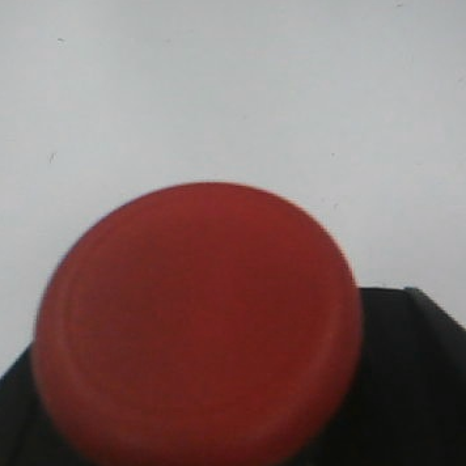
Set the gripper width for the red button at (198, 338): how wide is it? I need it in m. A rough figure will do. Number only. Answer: 0.04
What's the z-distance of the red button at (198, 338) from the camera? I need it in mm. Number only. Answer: 76
